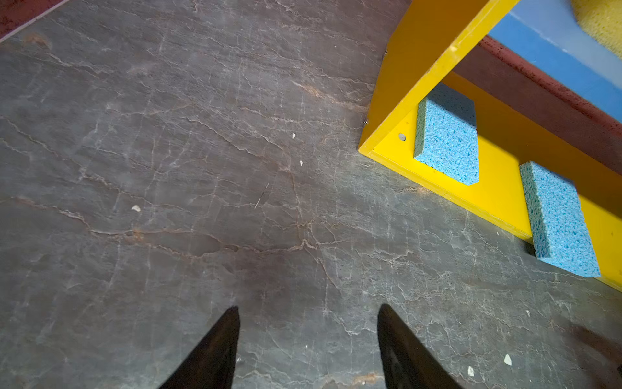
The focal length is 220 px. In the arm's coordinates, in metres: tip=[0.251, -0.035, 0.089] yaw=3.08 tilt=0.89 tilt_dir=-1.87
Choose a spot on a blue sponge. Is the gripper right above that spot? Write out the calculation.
Blue sponge: at (445, 136)
Going straight down, the gripper lands at: (275, 307)
Offset right in the picture ≈ 0.182 m
Offset up in the picture ≈ 0.163 m
Picture right, in the arm's axes = (cos(yaw), sin(yaw)) = (cos(3.08), sin(3.08)) = (-0.998, 0.062)
Picture up, in the arm's axes = (-sin(yaw), cos(yaw)) = (-0.062, -0.998)
Move = offset right × picture right + offset up × picture up = 0.182 × (-0.998, 0.062) + 0.163 × (-0.062, -0.998) = (-0.192, -0.151) m
Target = tip + move = (0.251, -0.035) + (-0.192, -0.151) = (0.059, -0.186) m
Length of the move = √((-0.192)² + (-0.151)²) = 0.244 m
Lined up (within 0.02 m)? 0.244 ≥ 0.02, so no
